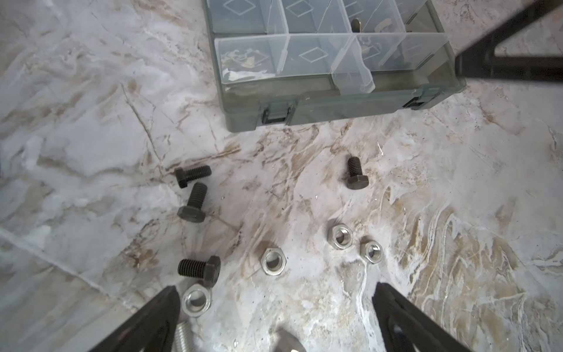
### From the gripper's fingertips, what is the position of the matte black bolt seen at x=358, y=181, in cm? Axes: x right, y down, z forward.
(8.8, -5.2, 11.9)

